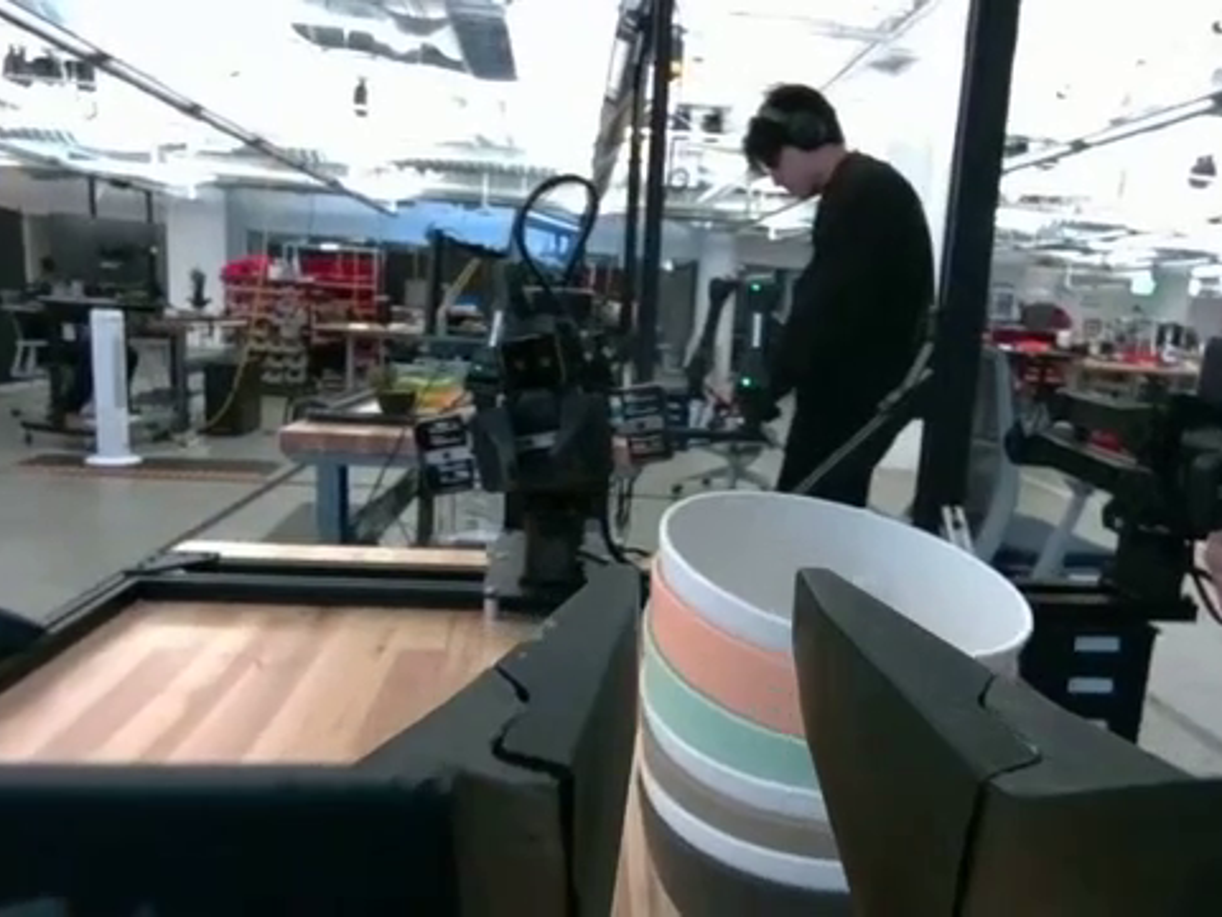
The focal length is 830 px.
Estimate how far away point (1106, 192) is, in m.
4.968
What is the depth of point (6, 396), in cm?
572.3
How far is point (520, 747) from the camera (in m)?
0.062
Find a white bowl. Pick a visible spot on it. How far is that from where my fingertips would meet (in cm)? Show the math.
Where the fingertips would meet: pixel (731, 610), depth ≈ 11.0 cm
White bowl: pixel (742, 536), depth ≈ 39.2 cm
Forward = object depth - fingertip depth = 39.2 - 11.0 = 28.2 cm
Right of the fingertips ≈ 3.1 cm
Down from the fingertips ≈ 1.4 cm
Distance = √(forward² + right² + down²) = √(28.2² + 3.1² + 1.4²) = 28.4 cm
